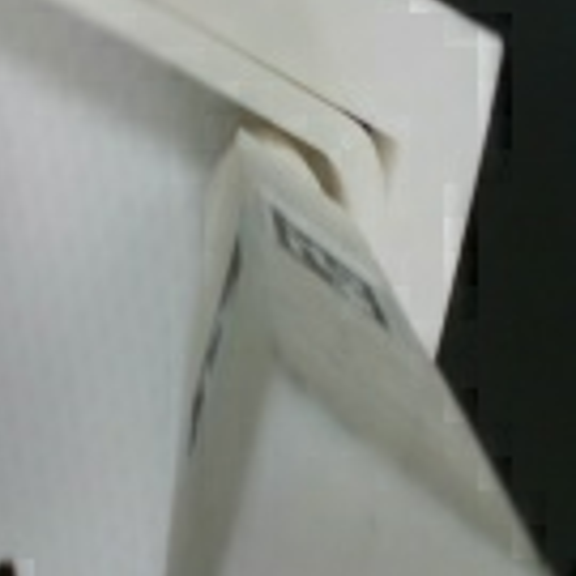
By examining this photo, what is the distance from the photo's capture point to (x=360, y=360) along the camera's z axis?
0.08 meters

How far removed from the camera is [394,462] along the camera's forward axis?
0.220ft

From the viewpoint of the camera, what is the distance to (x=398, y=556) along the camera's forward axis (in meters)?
0.07

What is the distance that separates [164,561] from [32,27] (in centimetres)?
9.6

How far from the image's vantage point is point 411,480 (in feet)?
0.22

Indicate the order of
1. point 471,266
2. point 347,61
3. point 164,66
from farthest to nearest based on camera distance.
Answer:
point 471,266, point 164,66, point 347,61

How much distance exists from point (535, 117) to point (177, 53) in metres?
0.11

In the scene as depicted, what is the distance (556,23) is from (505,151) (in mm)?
24

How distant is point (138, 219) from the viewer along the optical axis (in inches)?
7.47

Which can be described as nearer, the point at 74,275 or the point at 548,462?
the point at 74,275

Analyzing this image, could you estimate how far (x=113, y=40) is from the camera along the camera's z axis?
0.598 feet

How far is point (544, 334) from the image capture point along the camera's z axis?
21.1 cm

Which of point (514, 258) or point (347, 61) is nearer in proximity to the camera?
point (347, 61)

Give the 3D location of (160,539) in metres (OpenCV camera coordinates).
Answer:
(-0.039, 0.043, 0.203)

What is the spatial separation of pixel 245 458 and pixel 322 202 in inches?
3.27

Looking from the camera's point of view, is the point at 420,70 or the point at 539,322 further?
the point at 539,322

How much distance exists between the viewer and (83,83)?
0.600 ft

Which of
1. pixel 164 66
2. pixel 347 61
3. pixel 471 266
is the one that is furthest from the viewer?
pixel 471 266

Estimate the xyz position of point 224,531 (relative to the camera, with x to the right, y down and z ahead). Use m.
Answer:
(-0.006, 0.013, 0.065)

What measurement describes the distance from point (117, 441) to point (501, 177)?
0.12 metres

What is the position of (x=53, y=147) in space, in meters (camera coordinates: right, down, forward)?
(-0.065, -0.022, 0.184)

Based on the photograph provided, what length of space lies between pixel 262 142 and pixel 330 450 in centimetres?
11.2

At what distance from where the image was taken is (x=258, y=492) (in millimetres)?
64
